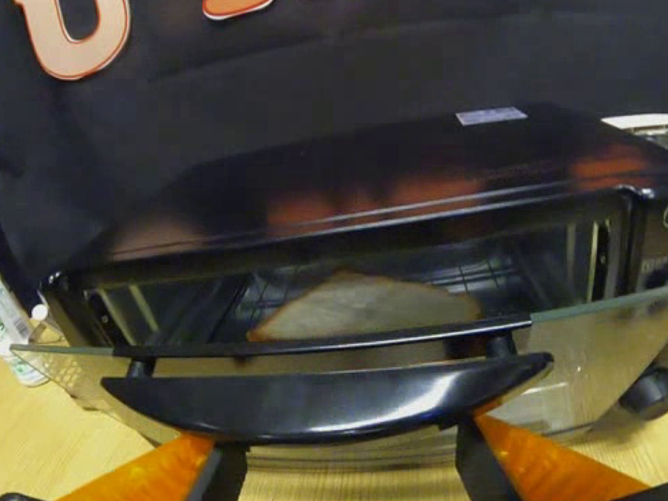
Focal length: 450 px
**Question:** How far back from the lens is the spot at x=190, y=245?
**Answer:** about 6.6 inches

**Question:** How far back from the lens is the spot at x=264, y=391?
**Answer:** about 4.1 inches

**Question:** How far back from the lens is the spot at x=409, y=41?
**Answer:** about 20.5 inches

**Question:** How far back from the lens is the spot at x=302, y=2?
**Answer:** about 20.1 inches

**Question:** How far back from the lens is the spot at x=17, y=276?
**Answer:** about 31.3 inches

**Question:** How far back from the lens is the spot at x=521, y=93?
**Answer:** about 21.0 inches

